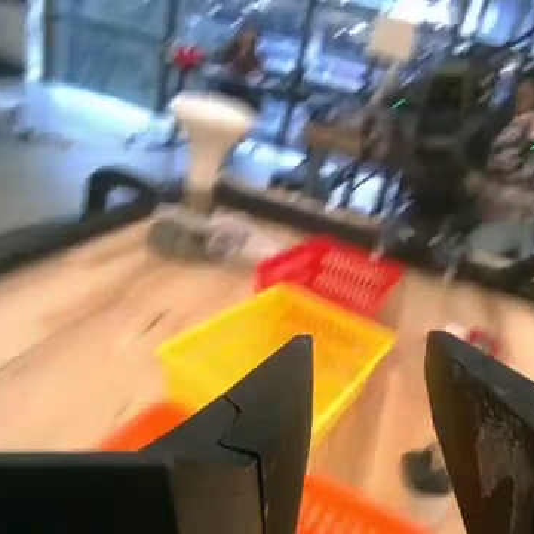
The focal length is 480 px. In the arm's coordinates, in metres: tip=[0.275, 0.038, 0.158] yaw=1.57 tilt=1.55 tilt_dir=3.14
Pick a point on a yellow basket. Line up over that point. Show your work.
Yellow basket: pixel (214, 353)
Where the gripper would land: below the picture
Gap right in the picture ≈ -0.063 m
Gap up in the picture ≈ 0.209 m
Picture right, in the arm's axes = (cos(yaw), sin(yaw)) = (cos(1.57), sin(1.57)) = (0.001, 1.000)
Picture up, in the arm's axes = (-sin(yaw), cos(yaw)) = (-1.000, 0.001)
Move = gap right × picture right + gap up × picture up = -0.063 × (0.001, 1.000) + 0.209 × (-1.000, 0.001) = (-0.209, -0.063) m
Goal = tip + move = (0.275, 0.038) + (-0.209, -0.063) = (0.066, -0.025) m
Distance to move = √((-0.209)² + (-0.063)²) = 0.218 m
Lined up before moving (within 0.02 m)? 0.218 ≥ 0.02, so no
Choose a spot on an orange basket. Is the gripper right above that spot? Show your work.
Orange basket: pixel (335, 512)
Where the gripper would land: below the picture
Gap right in the picture ≈ 0.025 m
Gap up in the picture ≈ 0.076 m
Picture right, in the arm's axes = (cos(yaw), sin(yaw)) = (cos(1.57), sin(1.57)) = (0.001, 1.000)
Picture up, in the arm's axes = (-sin(yaw), cos(yaw)) = (-1.000, 0.001)
Move = gap right × picture right + gap up × picture up = 0.025 × (0.001, 1.000) + 0.076 × (-1.000, 0.001) = (-0.076, 0.025) m
Goal = tip + move = (0.275, 0.038) + (-0.076, 0.025) = (0.199, 0.063) m
Distance to move = √((-0.076)² + 0.025²) = 0.080 m
Lined up (within 0.02 m)? 0.080 ≥ 0.02, so no
